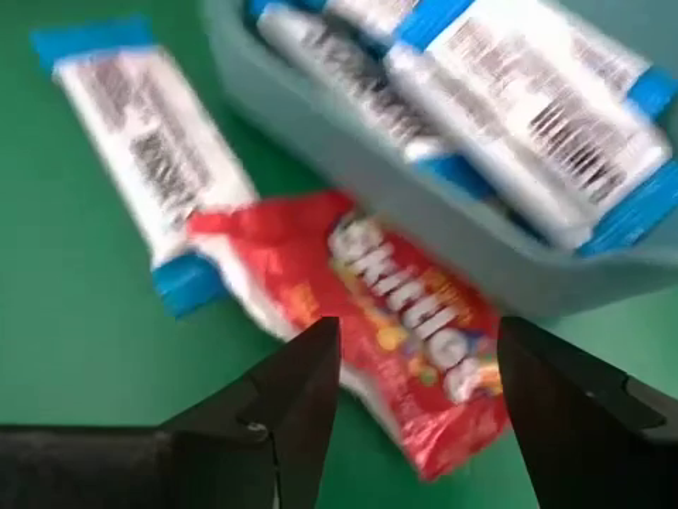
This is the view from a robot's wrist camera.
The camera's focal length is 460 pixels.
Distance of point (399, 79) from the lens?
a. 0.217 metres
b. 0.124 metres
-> b
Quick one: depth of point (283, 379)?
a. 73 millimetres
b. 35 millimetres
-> a
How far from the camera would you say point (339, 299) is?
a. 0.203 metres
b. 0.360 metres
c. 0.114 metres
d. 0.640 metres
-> c
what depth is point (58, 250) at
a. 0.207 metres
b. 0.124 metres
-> b
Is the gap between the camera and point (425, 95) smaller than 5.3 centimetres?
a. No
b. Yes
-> a
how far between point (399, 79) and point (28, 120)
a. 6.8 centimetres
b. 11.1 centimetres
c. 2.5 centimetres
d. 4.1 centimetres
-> b
